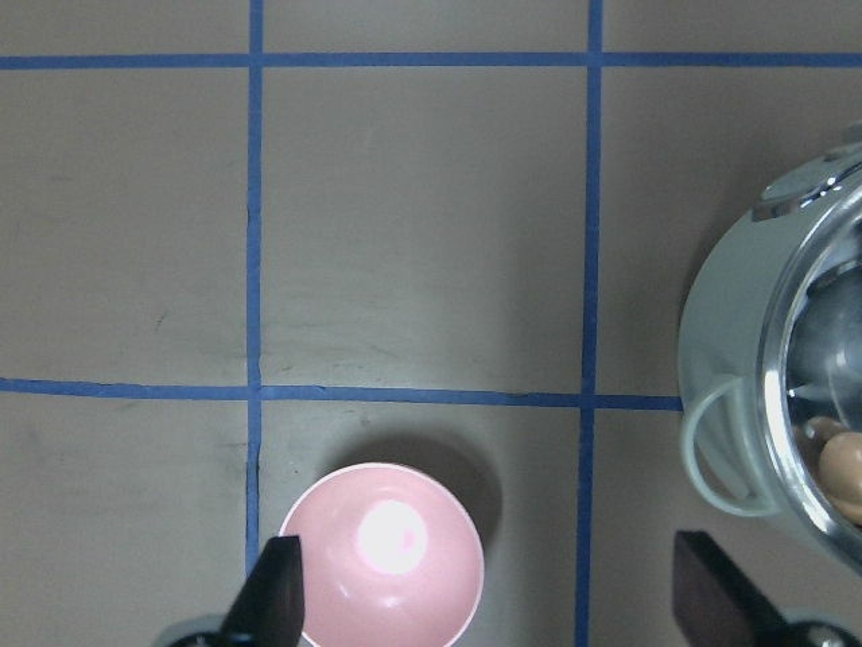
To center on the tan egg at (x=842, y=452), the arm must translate right.
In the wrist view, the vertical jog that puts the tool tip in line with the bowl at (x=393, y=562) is 141 millimeters down.
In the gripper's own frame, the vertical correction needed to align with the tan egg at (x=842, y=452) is 39 millimeters down.
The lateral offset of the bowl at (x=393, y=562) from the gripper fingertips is 42 millimeters left.
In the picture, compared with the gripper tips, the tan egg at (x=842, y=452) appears higher.
